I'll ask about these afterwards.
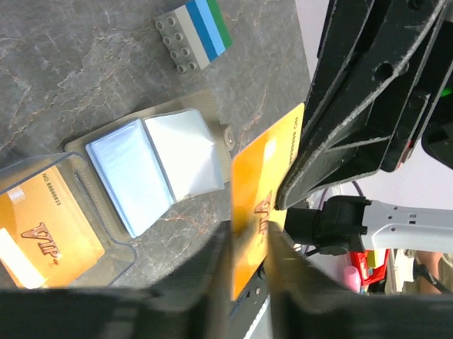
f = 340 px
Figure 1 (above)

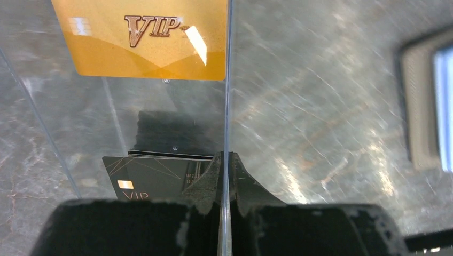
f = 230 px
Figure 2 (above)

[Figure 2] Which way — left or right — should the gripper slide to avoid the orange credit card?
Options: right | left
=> right
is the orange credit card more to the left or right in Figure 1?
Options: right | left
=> left
